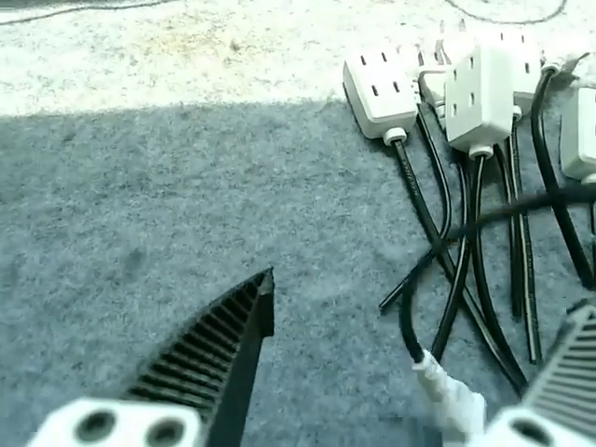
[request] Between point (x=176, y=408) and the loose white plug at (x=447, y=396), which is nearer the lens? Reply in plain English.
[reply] That's point (x=176, y=408).
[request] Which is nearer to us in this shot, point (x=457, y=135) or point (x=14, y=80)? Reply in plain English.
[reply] Point (x=457, y=135), I think.
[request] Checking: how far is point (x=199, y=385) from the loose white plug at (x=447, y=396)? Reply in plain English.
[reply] Estimated: 11.1 cm.
